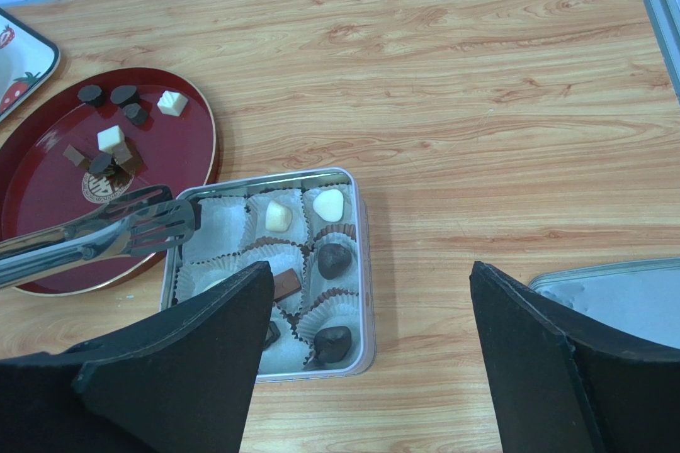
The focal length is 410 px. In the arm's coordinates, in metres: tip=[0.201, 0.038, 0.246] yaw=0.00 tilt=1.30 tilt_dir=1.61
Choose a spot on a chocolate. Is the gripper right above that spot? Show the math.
Chocolate: pixel (332, 260)
Going straight down, the gripper lands at: (410, 349)
Gap right in the image ~ -0.068 m
Gap up in the image ~ 0.079 m
Image right, in the arm's axes = (cos(yaw), sin(yaw)) = (cos(0.00), sin(0.00)) = (1.000, 0.000)
Image up, in the arm's axes = (-sin(yaw), cos(yaw)) = (0.000, 1.000)
Move = gap right * image right + gap up * image up = -0.068 * (1.000, 0.000) + 0.079 * (0.000, 1.000) = (-0.068, 0.079) m
Target = tip + move = (0.201, 0.038) + (-0.068, 0.079) = (0.133, 0.117) m
Distance to move = sqrt((-0.068)**2 + 0.079**2) = 0.104 m
Lined up (within 0.02 m)? 0.104 >= 0.02, so no
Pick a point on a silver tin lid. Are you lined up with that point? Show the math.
Silver tin lid: pixel (656, 302)
Going straight down, the gripper lands at: (410, 349)
Gap right in the image ~ 0.212 m
Gap up in the image ~ 0.034 m
Image right, in the arm's axes = (cos(yaw), sin(yaw)) = (cos(0.00), sin(0.00)) = (1.000, 0.000)
Image up, in the arm's axes = (-sin(yaw), cos(yaw)) = (0.000, 1.000)
Move = gap right * image right + gap up * image up = 0.212 * (1.000, 0.000) + 0.034 * (0.000, 1.000) = (0.212, 0.034) m
Target = tip + move = (0.201, 0.038) + (0.212, 0.034) = (0.413, 0.072) m
Distance to move = sqrt(0.212**2 + 0.034**2) = 0.215 m
Lined up (within 0.02 m)? 0.215 >= 0.02, so no
